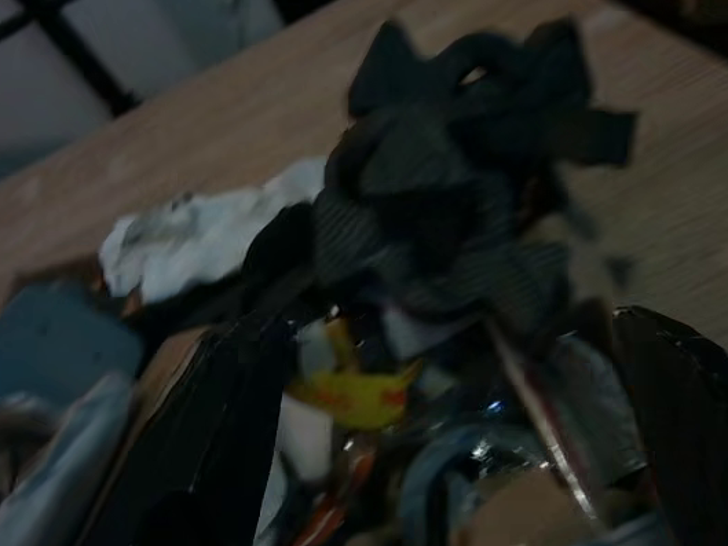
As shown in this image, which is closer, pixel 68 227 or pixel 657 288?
pixel 657 288

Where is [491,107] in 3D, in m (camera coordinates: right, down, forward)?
(0.046, -0.059, 0.194)

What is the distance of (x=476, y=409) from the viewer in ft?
0.62

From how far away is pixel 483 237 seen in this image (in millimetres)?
189

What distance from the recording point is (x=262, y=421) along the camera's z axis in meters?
0.09

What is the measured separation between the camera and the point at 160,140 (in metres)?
0.52

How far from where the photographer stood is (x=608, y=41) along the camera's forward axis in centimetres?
34.5

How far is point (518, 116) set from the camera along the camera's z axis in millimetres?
194

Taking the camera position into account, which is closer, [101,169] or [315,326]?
[315,326]

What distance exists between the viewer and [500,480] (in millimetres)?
171

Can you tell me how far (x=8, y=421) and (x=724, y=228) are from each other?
0.28 m

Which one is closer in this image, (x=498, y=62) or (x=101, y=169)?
(x=498, y=62)

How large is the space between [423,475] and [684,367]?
113 mm

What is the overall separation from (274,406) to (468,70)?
16.2 centimetres

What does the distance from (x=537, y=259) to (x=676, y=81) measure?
196 mm

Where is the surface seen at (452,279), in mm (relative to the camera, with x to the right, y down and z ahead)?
(31, 2, 191)

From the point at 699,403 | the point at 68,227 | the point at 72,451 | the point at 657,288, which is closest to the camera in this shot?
the point at 699,403

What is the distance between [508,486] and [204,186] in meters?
0.34

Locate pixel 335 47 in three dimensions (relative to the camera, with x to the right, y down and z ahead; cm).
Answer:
(-2.4, -20.1, 49.1)

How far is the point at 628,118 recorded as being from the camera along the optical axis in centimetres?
19.6

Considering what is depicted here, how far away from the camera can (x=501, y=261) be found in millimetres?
185

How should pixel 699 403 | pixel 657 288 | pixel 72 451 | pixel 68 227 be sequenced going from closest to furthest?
1. pixel 699 403
2. pixel 72 451
3. pixel 657 288
4. pixel 68 227

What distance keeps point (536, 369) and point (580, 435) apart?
0.085ft
